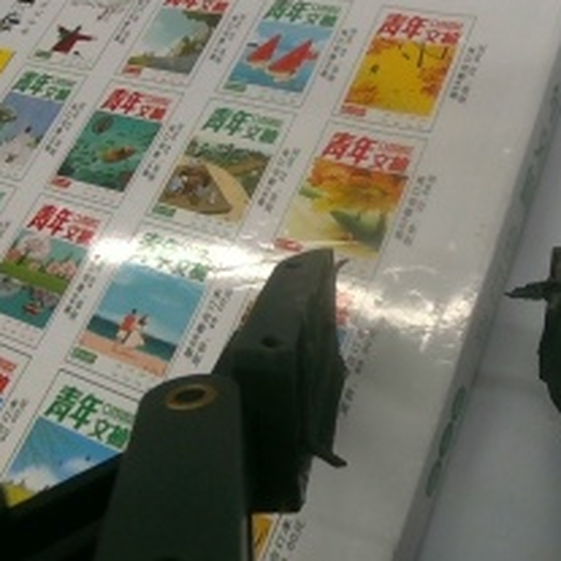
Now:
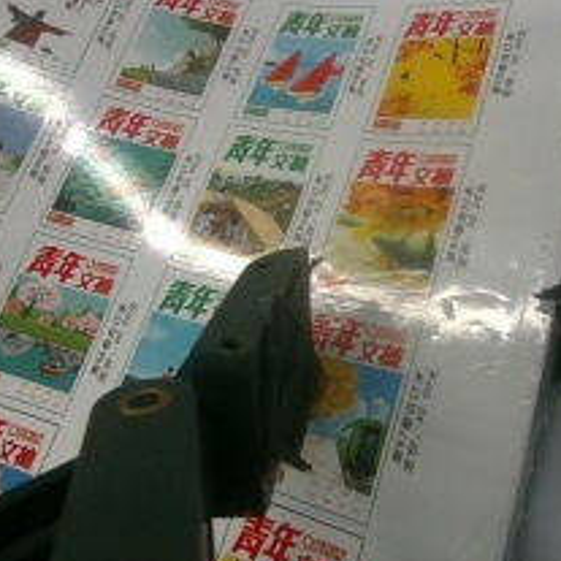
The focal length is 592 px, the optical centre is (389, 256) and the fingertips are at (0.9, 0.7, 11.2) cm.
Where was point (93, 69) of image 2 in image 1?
[107, 61]
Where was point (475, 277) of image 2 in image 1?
[418, 255]
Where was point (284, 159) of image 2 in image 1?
[255, 131]
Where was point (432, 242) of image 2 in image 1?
[383, 220]
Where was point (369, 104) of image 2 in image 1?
[339, 90]
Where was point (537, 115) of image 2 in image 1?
[487, 122]
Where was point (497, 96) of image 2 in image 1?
[454, 100]
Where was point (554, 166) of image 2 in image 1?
[495, 168]
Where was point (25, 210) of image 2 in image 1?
[36, 177]
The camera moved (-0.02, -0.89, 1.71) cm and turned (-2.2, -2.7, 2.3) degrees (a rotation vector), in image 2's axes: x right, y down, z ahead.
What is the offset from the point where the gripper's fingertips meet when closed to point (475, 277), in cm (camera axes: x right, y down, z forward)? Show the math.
In image 1: (418, 255)
Lens distortion: small
Without the rotation = (418, 255) rotated by (2.2, 2.7, -2.3) degrees = (446, 230)
Shift in y = 230 - 277 = -47 px
Pixels from centre = 230 - 256 = -26 px
Depth = (focal length · move down - pixels from centre · move ahead) / shift = (592 · (-0.89) - (-26) · 1.71) / (-47) = (-526.88 - (-44.46)) / (-47) = -482.42 / (-47) = 10.3 cm
Right of the camera = (x - centre x) · depth / focal length = (475 - 389) · 10.3 / 592 = 1.5 cm
Down from the camera = (y - centre y) · depth / focal length = (277 - 256) · 10.3 / 592 = 0.4 cm
From the fingertips = (right, down, depth) - fingertips = (1.5, 0.4, 10.3) - (0.9, 0.7, 11.2) = (0.6, -0.3, -0.9) cm
Is that point where the fingertips would close? yes
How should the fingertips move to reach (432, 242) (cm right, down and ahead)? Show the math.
In image 1: (383, 220)
Lens distortion: small
Without the rotation = (383, 220) rotated by (2.2, 2.7, -2.3) degrees = (409, 197)
Shift in y = 197 - 242 = -45 px
Pixels from centre = 197 - 256 = -59 px
Depth = (focal length · move down - pixels from centre · move ahead) / shift = (592 · (-0.89) - (-59) · 1.71) / (-45) = (-526.88 - (-100.89)) / (-45) = -425.99 / (-45) = 9.5 cm
Right of the camera = (x - centre x) · depth / focal length = (432 - 389) · 9.5 / 592 = 0.7 cm
Down from the camera = (y - centre y) · depth / focal length = (242 - 256) · 9.5 / 592 = -0.2 cm
From the fingertips = (right, down, depth) - fingertips = (0.7, -0.2, 9.5) - (0.9, 0.7, 11.2) = (-0.2, -0.9, -1.7) cm
Is that point where the fingertips would close? maybe
